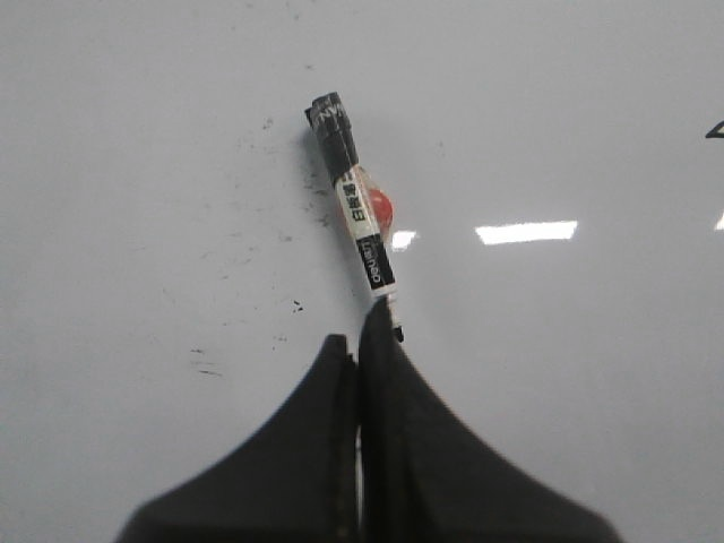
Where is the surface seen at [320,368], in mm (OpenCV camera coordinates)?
(-8, 24, 107)

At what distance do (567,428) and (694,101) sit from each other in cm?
20.6

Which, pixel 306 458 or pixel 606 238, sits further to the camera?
pixel 606 238

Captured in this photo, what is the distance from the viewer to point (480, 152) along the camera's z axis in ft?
1.076

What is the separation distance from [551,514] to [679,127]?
0.332m

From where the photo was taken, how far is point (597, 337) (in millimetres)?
316

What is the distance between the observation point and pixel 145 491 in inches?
12.34

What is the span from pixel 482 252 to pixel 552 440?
0.366 ft

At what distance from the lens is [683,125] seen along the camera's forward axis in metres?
0.330

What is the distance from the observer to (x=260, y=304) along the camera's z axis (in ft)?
1.050

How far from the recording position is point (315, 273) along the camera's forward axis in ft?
1.056

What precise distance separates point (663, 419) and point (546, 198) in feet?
0.455

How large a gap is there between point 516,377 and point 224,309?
17.1 centimetres

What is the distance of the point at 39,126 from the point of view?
0.327m

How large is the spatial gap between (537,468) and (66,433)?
10.41 inches

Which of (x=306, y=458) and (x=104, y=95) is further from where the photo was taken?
(x=104, y=95)

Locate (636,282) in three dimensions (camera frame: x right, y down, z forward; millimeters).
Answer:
(156, 20, 320)

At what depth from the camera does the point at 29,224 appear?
323 mm

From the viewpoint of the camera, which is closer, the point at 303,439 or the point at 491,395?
the point at 303,439

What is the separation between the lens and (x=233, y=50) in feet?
1.086

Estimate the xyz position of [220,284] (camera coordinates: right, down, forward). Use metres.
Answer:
(-0.083, 0.022, 0.321)
